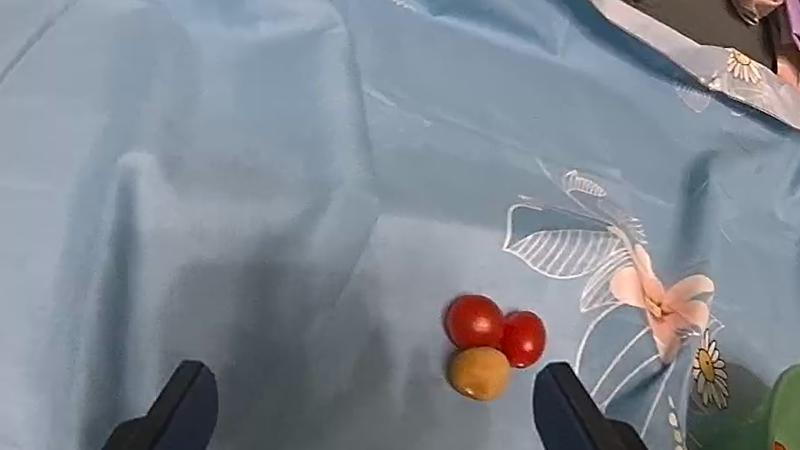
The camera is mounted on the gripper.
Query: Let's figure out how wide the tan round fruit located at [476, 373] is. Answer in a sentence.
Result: I'd put it at 3.0 cm.
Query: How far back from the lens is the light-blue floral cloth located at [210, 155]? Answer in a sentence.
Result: Its depth is about 23.5 cm.
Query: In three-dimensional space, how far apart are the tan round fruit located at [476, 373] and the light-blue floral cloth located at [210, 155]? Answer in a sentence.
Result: The distance is about 16.0 cm.
